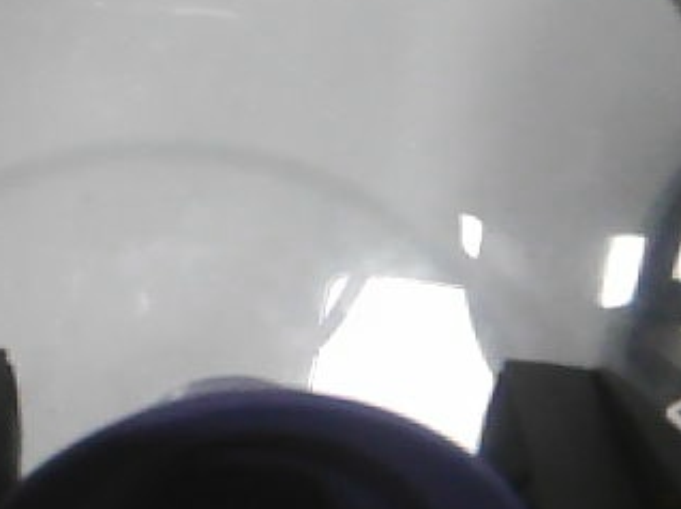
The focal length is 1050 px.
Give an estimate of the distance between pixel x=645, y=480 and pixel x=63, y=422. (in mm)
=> Roughly 164 millimetres
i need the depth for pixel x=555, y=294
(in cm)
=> Roughly 26.0 centimetres
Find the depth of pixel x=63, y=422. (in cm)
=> Roughly 23.3 centimetres
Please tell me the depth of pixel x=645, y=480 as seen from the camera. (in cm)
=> Roughly 9.6 centimetres
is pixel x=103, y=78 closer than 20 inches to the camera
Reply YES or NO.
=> YES
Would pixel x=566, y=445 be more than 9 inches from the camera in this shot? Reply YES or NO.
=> NO
